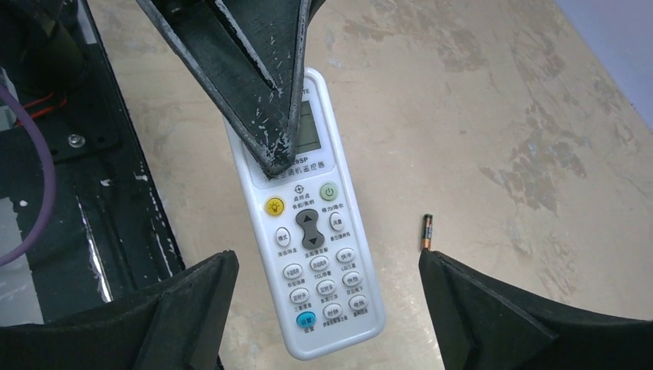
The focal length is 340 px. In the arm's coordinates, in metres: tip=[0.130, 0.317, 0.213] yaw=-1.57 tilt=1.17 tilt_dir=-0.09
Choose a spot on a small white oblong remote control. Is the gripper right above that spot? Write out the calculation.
Small white oblong remote control: pixel (311, 239)
Spot straight below the gripper: (327, 249)
Gap right in the picture ≈ -0.008 m
Gap up in the picture ≈ 0.005 m
Picture right, in the arm's axes = (cos(yaw), sin(yaw)) = (cos(-1.57), sin(-1.57)) = (0.001, -1.000)
Picture up, in the arm's axes = (-sin(yaw), cos(yaw)) = (1.000, 0.001)
Move = gap right × picture right + gap up × picture up = -0.008 × (0.001, -1.000) + 0.005 × (1.000, 0.001) = (0.005, 0.008) m
New position = tip + move = (0.130, 0.317) + (0.005, 0.008) = (0.135, 0.325) m
Length of the move = √(0.005² + 0.008²) = 0.009 m
Lined up (within 0.02 m)? 0.009 < 0.02, so yes
